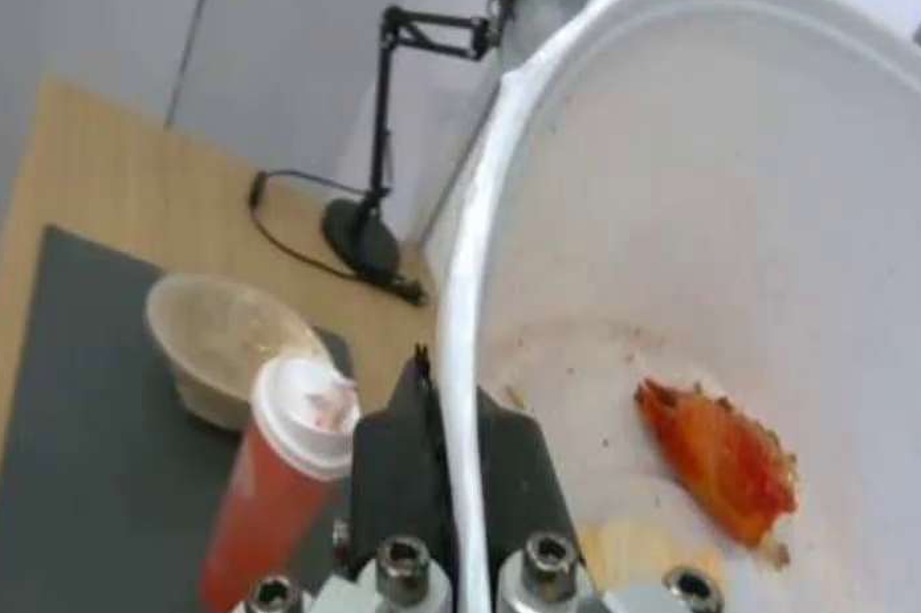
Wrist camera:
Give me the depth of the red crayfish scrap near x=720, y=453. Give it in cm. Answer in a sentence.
The estimated depth of the red crayfish scrap near x=720, y=453 from the camera is 21.0 centimeters.

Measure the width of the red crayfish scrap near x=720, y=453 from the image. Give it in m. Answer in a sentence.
The true width of the red crayfish scrap near x=720, y=453 is 0.035 meters.

